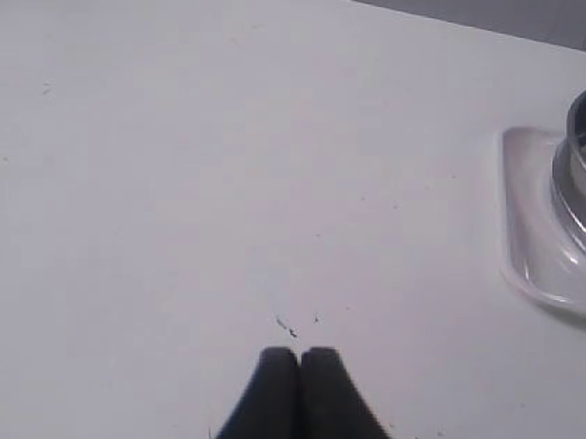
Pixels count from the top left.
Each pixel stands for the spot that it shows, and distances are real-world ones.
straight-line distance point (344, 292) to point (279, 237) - 0.052 m.
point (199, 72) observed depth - 0.533 m.
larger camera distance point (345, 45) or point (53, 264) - Point (345, 45).
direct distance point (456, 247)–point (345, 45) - 0.265 m.
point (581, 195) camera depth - 0.415 m.
